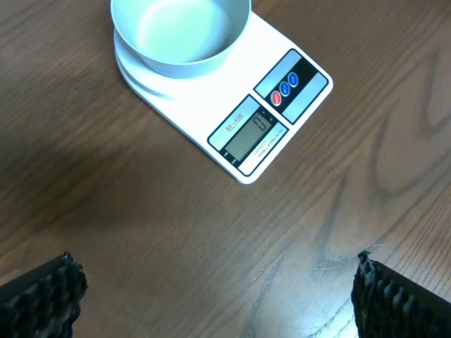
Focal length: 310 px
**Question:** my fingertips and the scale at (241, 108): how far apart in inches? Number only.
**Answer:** 9.2

